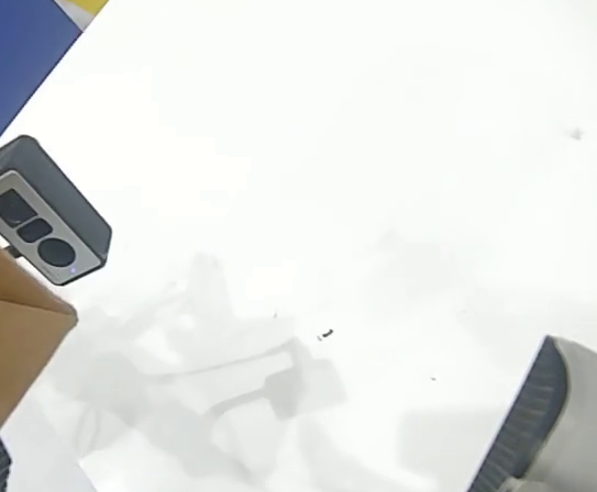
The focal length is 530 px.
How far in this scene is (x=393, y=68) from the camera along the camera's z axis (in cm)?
45.9

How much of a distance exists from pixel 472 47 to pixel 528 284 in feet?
0.646

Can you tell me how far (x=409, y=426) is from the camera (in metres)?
0.330

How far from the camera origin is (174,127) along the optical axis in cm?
51.1

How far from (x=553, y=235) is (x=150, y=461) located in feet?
1.036

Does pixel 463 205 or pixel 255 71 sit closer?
pixel 463 205

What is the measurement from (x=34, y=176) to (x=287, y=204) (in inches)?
9.16

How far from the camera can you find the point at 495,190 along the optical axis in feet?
1.265

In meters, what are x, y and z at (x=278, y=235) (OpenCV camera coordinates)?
(-0.009, -0.009, 0.423)

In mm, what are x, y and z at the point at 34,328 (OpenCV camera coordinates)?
(-76, 23, 147)

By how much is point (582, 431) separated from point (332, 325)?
29.7 centimetres

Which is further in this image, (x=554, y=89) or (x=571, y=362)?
(x=554, y=89)

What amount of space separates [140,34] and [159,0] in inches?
1.75

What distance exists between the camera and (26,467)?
1.180 m

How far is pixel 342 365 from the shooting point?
0.361m

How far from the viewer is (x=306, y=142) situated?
454mm

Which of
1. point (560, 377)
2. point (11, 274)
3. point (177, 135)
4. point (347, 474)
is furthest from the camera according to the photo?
point (177, 135)

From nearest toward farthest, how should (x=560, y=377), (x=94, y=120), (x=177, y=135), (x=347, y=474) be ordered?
(x=560, y=377)
(x=347, y=474)
(x=177, y=135)
(x=94, y=120)

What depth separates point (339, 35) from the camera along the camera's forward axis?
0.494m

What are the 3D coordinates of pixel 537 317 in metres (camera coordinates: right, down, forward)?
(0.149, 0.044, 0.338)

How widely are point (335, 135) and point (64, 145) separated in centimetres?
29.5

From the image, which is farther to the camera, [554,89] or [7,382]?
[554,89]

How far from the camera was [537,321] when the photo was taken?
13.29 inches
